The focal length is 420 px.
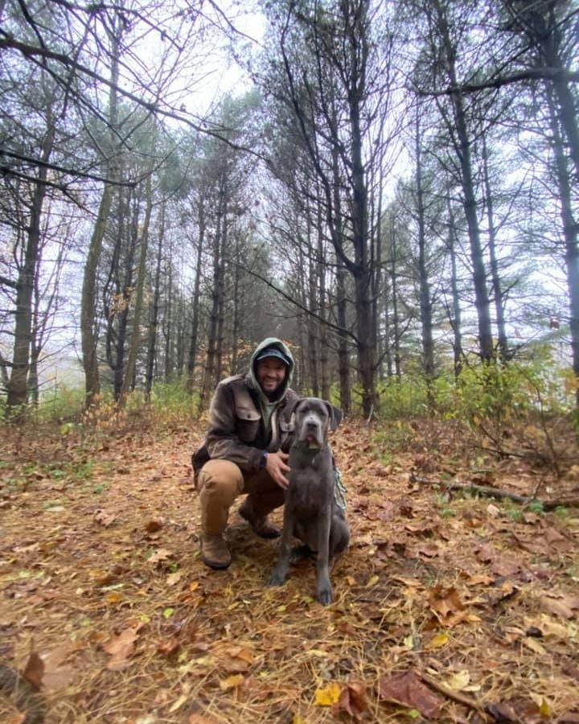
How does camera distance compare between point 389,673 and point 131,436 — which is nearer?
point 389,673

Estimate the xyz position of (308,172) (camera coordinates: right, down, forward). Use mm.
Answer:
(405, -4054, 8930)

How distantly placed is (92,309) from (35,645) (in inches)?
431

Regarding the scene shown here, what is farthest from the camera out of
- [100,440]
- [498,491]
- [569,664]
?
[100,440]

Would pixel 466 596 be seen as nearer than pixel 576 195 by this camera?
Yes

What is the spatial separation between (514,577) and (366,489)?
2.16m

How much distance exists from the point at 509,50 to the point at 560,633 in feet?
20.2

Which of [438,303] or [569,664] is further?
[438,303]

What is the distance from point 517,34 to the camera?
4742mm

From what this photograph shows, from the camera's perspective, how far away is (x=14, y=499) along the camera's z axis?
491cm

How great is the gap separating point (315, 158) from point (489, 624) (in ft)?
25.0

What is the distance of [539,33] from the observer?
473 cm

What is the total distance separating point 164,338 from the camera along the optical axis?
28.6 meters

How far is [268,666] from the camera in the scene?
2078 mm

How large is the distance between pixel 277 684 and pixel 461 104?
22.1ft

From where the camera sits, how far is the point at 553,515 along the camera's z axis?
354cm

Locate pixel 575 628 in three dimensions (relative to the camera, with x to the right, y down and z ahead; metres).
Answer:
(1.47, 1.37, 2.14)

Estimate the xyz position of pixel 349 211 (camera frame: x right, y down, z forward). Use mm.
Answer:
(1307, -3272, 9102)

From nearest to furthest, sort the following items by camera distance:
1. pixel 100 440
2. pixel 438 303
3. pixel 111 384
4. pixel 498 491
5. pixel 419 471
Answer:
pixel 498 491, pixel 419 471, pixel 100 440, pixel 438 303, pixel 111 384

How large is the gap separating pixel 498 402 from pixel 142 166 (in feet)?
32.2

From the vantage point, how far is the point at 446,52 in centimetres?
493

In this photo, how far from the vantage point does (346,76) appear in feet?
25.4

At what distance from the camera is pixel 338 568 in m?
3.04
